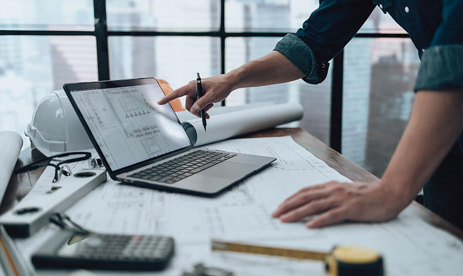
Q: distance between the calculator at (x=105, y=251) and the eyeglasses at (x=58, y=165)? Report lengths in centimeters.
29.8 centimeters
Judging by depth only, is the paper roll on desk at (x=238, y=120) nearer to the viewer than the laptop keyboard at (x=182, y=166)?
no
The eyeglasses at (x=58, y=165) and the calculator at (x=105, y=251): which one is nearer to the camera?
the calculator
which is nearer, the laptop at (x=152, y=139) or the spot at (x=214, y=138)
the laptop at (x=152, y=139)
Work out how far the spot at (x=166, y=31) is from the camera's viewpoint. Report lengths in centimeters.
160.2 centimeters
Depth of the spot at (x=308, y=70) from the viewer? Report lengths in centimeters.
124.9 centimeters
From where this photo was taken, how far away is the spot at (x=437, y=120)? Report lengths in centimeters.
80.8 centimeters
